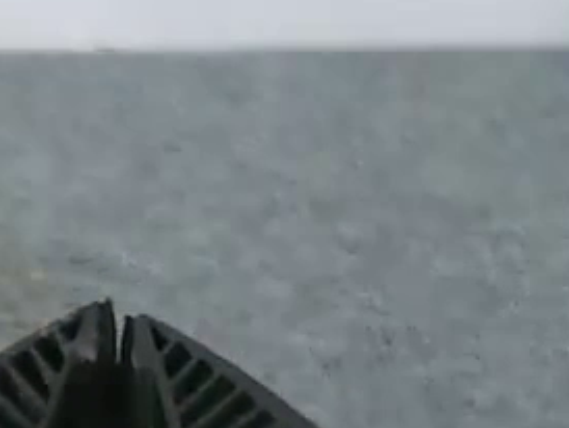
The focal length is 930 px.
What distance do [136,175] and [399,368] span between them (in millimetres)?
171

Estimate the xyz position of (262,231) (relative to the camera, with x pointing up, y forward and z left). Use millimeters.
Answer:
(-9, 472, 11)

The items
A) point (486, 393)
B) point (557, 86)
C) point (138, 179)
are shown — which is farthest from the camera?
point (557, 86)

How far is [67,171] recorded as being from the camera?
49.3cm

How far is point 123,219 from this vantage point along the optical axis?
47.0 cm

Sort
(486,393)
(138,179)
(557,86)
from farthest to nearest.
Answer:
1. (557,86)
2. (138,179)
3. (486,393)

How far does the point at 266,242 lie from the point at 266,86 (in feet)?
0.42

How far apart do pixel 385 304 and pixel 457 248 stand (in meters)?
0.05

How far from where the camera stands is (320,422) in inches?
15.55

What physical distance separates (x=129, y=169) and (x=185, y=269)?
0.08 metres

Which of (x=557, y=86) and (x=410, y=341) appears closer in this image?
(x=410, y=341)

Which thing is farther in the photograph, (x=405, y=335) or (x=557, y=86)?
(x=557, y=86)

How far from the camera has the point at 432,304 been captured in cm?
44.6

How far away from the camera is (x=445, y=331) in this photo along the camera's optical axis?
43.5cm

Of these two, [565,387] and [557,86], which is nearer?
[565,387]

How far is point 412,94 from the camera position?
55.9 cm

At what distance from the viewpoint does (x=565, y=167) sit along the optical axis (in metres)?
0.52

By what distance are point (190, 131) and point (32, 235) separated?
0.11 meters

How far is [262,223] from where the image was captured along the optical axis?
0.47 meters

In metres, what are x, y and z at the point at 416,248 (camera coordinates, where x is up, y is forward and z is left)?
(-0.016, 0.472, -0.064)

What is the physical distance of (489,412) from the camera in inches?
15.92

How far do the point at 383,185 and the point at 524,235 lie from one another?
0.07 m

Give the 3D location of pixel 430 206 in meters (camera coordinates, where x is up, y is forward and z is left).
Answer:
(0.004, 0.493, -0.075)
